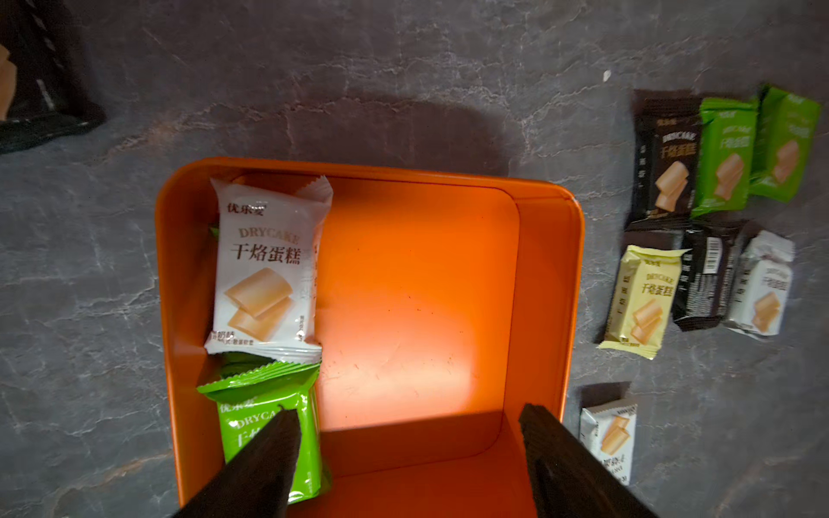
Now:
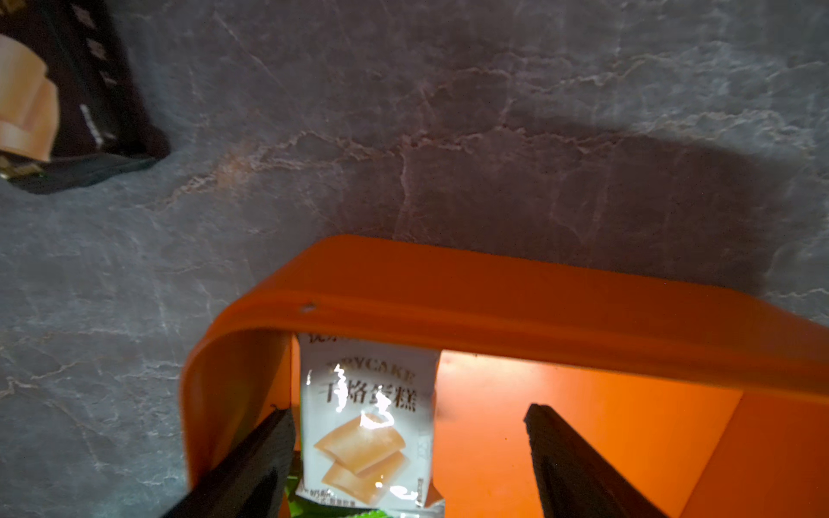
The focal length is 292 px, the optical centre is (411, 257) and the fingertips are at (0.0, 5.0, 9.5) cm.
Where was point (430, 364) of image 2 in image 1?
[311, 227]
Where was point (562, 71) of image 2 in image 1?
[373, 66]
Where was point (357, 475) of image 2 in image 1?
[256, 318]
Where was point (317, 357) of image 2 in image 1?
[232, 224]
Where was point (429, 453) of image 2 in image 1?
[309, 297]
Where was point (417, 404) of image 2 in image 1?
[301, 258]
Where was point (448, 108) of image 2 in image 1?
[311, 86]
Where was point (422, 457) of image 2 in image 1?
[304, 298]
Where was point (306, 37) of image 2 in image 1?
[211, 44]
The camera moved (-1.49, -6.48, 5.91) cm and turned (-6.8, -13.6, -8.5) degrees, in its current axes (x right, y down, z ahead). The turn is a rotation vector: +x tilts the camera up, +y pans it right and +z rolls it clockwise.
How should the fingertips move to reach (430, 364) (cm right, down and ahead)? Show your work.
In image 1: (311, 227)
Lens distortion: small
Corrected for the turn = (311, 227) rotated by (6.8, 13.6, 8.5) degrees = (390, 185)
Parallax in y = 185 - 364 = -179 px
Pixels from centre = 185 - 257 = -72 px
Depth = (focal length * move down - pixels from centre * move ahead) / parallax = (292 * (-6.48) - (-72) * 5.91) / (-179) = (-1892.16 - (-425.52)) / (-179) = -1466.64 / (-179) = 8.2 cm
Right of the camera ≈ 0.5 cm
Down from the camera ≈ 2.8 cm
From the fingertips = (right, down, depth) - fingertips = (0.5, 2.8, 8.2) - (0.0, 5.0, 9.5) = (0.5, -2.2, -1.3) cm
Between the fingers? no
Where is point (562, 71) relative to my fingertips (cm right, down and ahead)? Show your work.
In image 1: (373, 66)
Lens distortion: small
Corrected for the turn = (373, 66) rotated by (6.8, 13.6, 8.5) degrees = (477, 11)
Parallax in x = 477 - 562 = -85 px
Pixels from centre = 477 - 411 = 66 px
Depth = (focal length * move right - pixels from centre * move ahead) / parallax = (292 * (-1.49) - 66 * 5.91) / (-85) = (-435.08 - 390.06) / (-85) = -825.14 / (-85) = 9.7 cm
Right of the camera ≈ 5.0 cm
Down from the camera ≈ -5.8 cm
From the fingertips = (right, down, depth) - fingertips = (5.0, -5.8, 9.7) - (0.0, 5.0, 9.5) = (5.0, -10.8, 0.2) cm
Between the fingers? no
